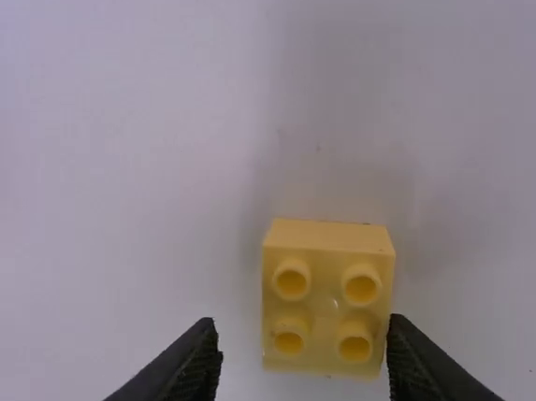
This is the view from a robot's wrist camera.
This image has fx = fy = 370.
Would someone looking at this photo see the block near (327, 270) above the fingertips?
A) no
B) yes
B) yes
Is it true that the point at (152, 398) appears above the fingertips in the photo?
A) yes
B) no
B) no
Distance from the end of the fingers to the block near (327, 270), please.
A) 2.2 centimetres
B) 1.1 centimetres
A) 2.2 centimetres
